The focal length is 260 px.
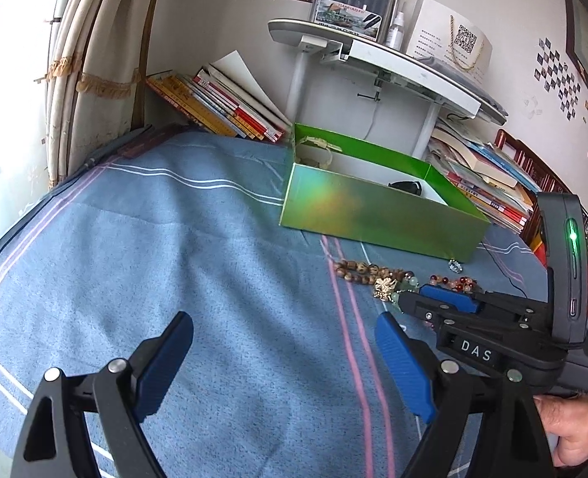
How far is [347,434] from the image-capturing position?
0.388 feet

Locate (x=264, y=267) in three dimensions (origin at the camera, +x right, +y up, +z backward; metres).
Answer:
(-0.025, -0.024, -0.217)

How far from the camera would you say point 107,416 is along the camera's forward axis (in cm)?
4.0

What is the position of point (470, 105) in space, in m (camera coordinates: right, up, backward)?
(0.295, 0.222, -0.307)

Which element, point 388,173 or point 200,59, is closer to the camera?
point 388,173

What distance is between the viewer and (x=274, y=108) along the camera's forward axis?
1.494 feet

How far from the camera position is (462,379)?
0.059 metres

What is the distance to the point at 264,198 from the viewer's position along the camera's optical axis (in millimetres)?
313

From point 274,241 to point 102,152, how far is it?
1.049ft

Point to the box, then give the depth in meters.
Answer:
[378,205], 0.254 meters

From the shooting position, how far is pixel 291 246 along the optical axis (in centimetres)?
25.0

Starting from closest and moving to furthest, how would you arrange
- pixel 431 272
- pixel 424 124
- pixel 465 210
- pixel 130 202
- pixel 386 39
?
pixel 130 202, pixel 431 272, pixel 465 210, pixel 386 39, pixel 424 124

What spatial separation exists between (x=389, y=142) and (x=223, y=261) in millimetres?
600

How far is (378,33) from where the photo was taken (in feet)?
1.158

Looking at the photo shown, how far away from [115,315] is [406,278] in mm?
242

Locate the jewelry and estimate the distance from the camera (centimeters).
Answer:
[387, 282], 22.1 centimeters

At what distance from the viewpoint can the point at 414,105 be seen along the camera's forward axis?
0.556 metres

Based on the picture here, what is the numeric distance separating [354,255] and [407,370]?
19.1 cm

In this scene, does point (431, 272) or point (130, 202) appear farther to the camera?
point (431, 272)
